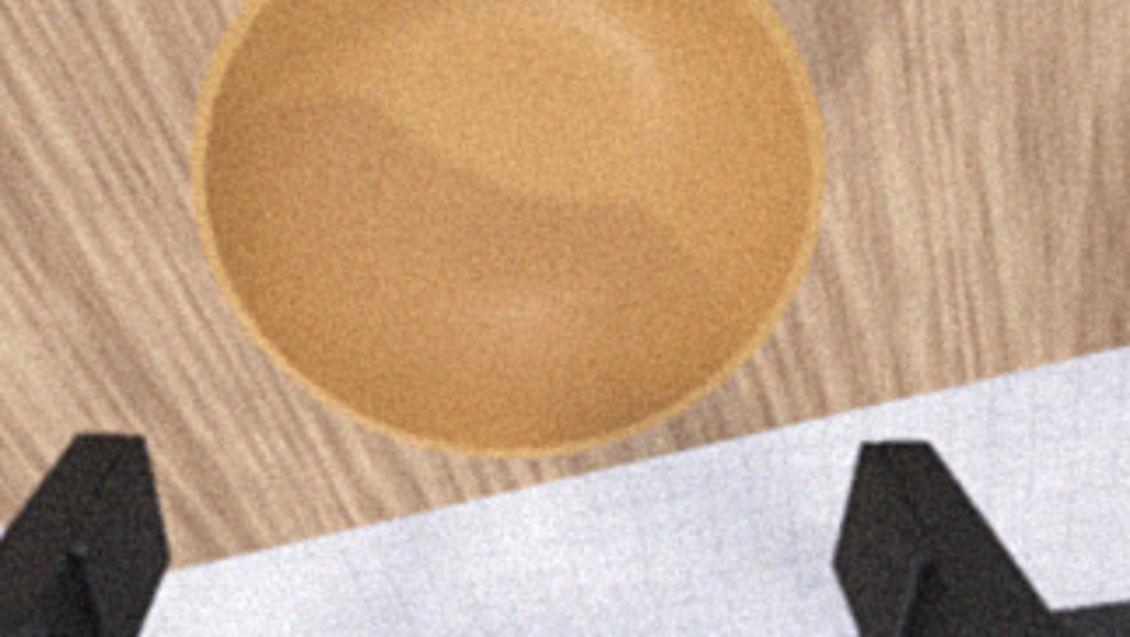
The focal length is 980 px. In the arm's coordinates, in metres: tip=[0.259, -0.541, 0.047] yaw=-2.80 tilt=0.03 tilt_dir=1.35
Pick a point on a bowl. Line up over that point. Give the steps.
Bowl: pixel (509, 169)
Going straight down, the gripper lands at: (512, 107)
Gap right in the picture ~ -0.002 m
Gap up in the picture ~ -0.016 m
Picture right, in the arm's axes = (cos(yaw), sin(yaw)) = (cos(-2.80), sin(-2.80)) = (-0.942, -0.335)
Picture up, in the arm's axes = (-sin(yaw), cos(yaw)) = (0.335, -0.942)
Move = gap right * picture right + gap up * picture up = -0.002 * (-0.942, -0.335) + (-0.016) * (0.335, -0.942) = (-0.003, 0.016) m
Target = tip + move = (0.259, -0.541) + (-0.003, 0.016) = (0.256, -0.525) m
Distance to move = sqrt((-0.003)**2 + 0.016**2) = 0.016 m
Already lined up (within 0.02 m)? 0.016 < 0.02, so yes
